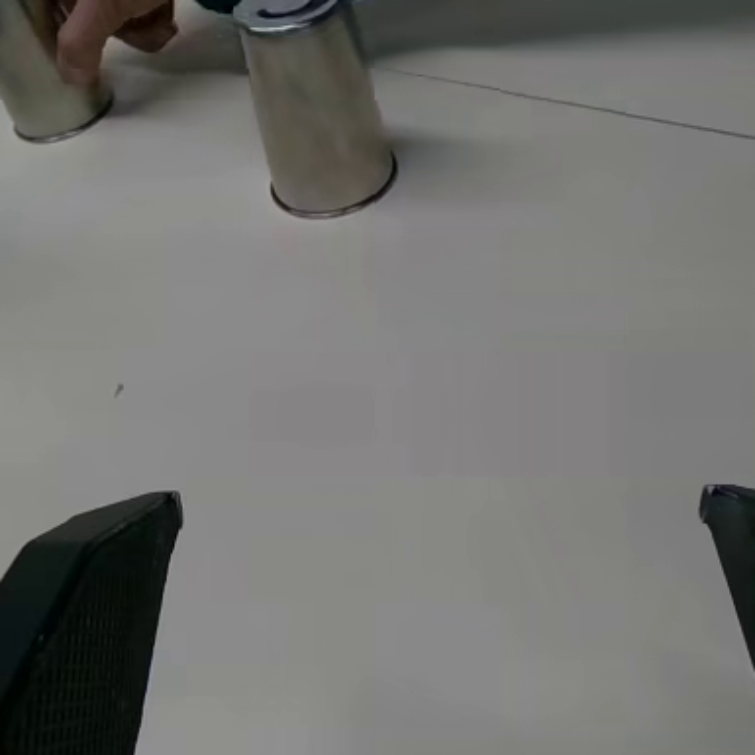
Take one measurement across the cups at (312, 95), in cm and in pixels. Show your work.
Real span ≈ 4.8 cm
Edge pixels: (256, 112), (369, 79)
Apparent span = √((369 - 256)² + (112 - 79)²) = 118 px
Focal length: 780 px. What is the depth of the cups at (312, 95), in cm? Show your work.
Depth = focal length × real span / apparent span = 780 × 4.8 / 118 = 31.7 cm
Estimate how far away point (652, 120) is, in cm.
34.0
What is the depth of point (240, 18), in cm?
29.3
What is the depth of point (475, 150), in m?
0.350
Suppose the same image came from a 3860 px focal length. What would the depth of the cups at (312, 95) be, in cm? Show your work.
Depth = focal length × real span / apparent span = 3860 × 4.8 / 118 = 157.0 cm
